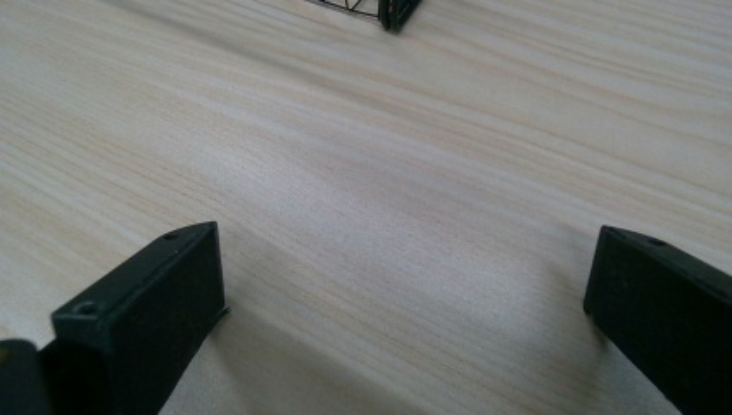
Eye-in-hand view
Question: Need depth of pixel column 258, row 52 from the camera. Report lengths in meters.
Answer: Close to 0.189 m.

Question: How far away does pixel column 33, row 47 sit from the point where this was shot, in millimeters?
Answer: The camera is 198 mm from pixel column 33, row 47.

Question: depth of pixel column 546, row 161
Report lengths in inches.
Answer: Estimated at 6.1 in.

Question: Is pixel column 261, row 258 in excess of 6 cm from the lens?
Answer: yep

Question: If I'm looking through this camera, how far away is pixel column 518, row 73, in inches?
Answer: Around 7.0 in.

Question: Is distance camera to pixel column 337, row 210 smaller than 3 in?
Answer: nope

